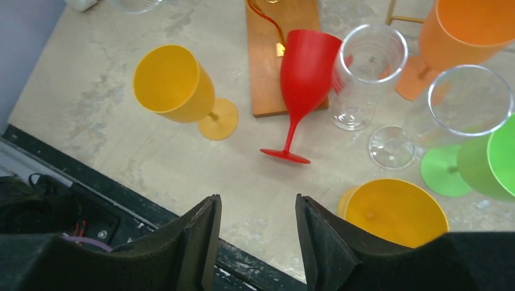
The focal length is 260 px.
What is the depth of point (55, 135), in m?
0.523
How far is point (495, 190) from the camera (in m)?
0.231
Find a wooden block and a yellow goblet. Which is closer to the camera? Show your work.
Wooden block: at (296, 13), depth ≈ 43.3 cm
Yellow goblet: at (172, 84), depth ≈ 35.2 cm
Comparison: 35.2 < 43.3
Closer: yellow goblet
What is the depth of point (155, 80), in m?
0.326
